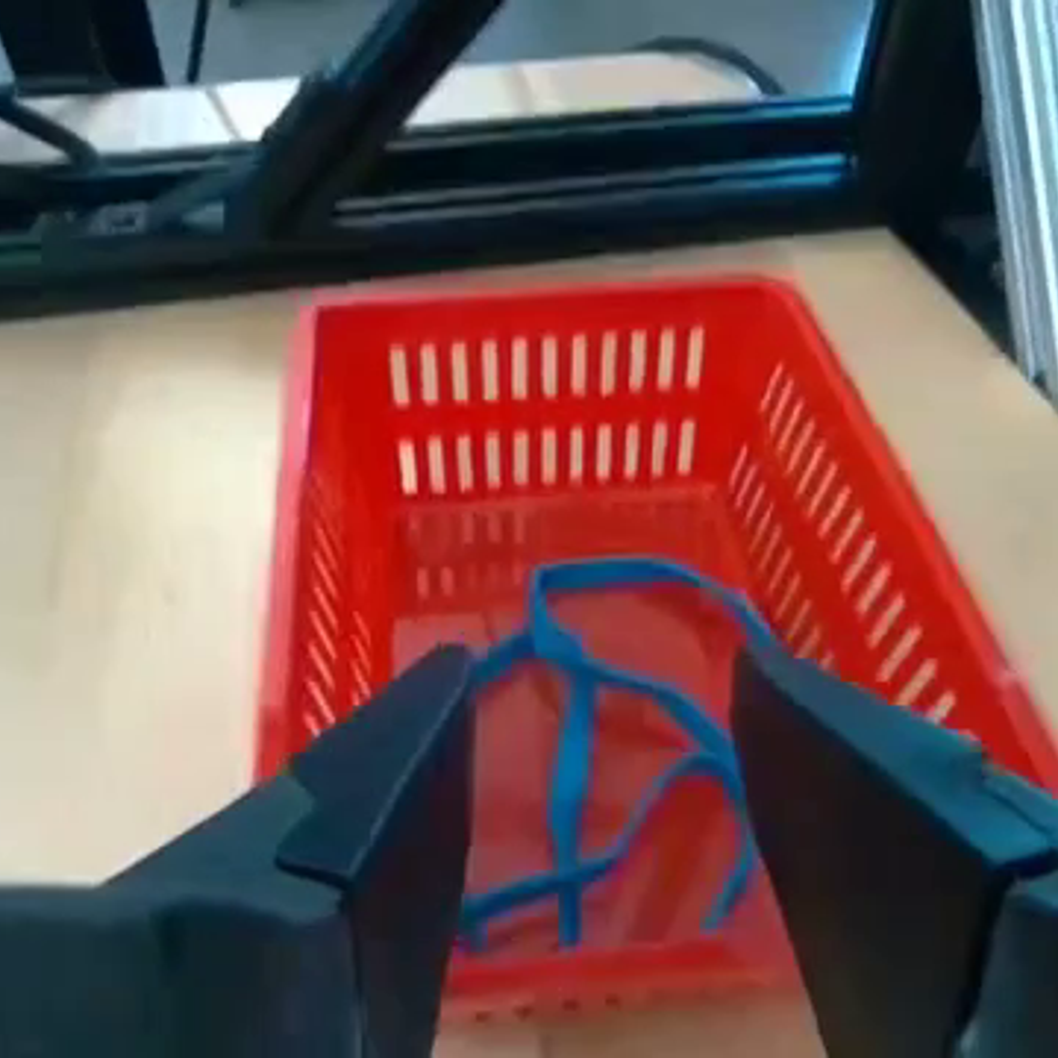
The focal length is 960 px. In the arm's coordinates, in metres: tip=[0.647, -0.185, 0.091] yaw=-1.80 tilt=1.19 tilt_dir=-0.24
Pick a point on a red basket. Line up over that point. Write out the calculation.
Red basket: pixel (527, 427)
Where the gripper would land: (578, 994)
Error right in the image ≈ -0.007 m
Error up in the image ≈ 0.123 m
Image right, in the arm's axes = (cos(yaw), sin(yaw)) = (cos(-1.80), sin(-1.80)) = (-0.227, -0.974)
Image up, in the arm's axes = (-sin(yaw), cos(yaw)) = (0.974, -0.227)
Move = error right · image right + error up · image up = -0.007 · (-0.227, -0.974) + 0.123 · (0.974, -0.227) = (0.121, -0.021) m
Target = tip + move = (0.647, -0.185) + (0.121, -0.021) = (0.768, -0.206) m
Length of the move = √(0.121² + (-0.021)²) = 0.123 m
Lined up to begin with (within 0.02 m)? 0.123 ≥ 0.02, so no
